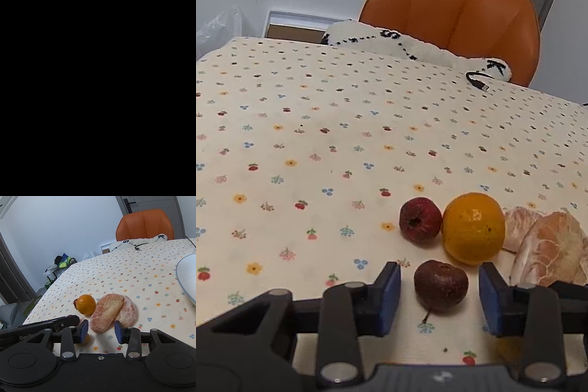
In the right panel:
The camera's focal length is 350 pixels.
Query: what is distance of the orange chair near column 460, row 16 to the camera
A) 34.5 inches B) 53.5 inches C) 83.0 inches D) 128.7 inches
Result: A
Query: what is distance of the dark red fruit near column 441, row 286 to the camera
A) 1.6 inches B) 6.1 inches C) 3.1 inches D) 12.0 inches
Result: B
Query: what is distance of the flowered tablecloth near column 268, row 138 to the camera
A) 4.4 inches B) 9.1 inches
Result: B
